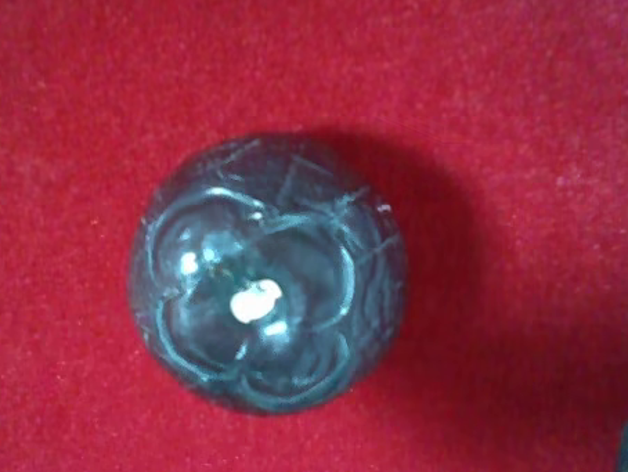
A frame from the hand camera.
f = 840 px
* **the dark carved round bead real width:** 54 mm
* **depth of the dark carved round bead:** 157 mm
